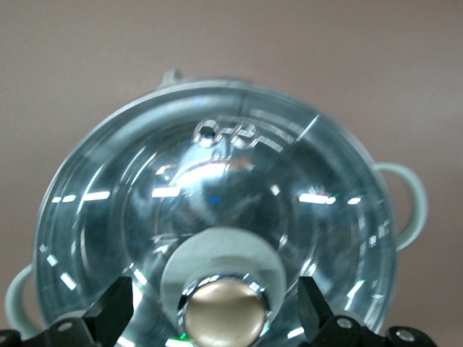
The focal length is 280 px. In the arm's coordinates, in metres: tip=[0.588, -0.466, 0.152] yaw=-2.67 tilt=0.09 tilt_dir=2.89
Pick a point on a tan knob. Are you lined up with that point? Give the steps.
Tan knob: pixel (221, 318)
Spot straight below the gripper: (216, 282)
Error right in the image ≈ 0.002 m
Error up in the image ≈ -0.001 m
Image right, in the arm's axes = (cos(yaw), sin(yaw)) = (cos(-2.67), sin(-2.67)) = (-0.891, -0.454)
Image up, in the arm's axes = (-sin(yaw), cos(yaw)) = (0.454, -0.891)
Move = error right × image right + error up × image up = 0.002 × (-0.891, -0.454) + (-0.001) × (0.454, -0.891) = (-0.002, 0.000) m
New position = tip + move = (0.588, -0.466) + (-0.002, 0.000) = (0.586, -0.466) m
Length of the move = √((-0.002)² + 0.000²) = 0.002 m
Lined up (within 0.02 m)? 0.002 < 0.02, so yes
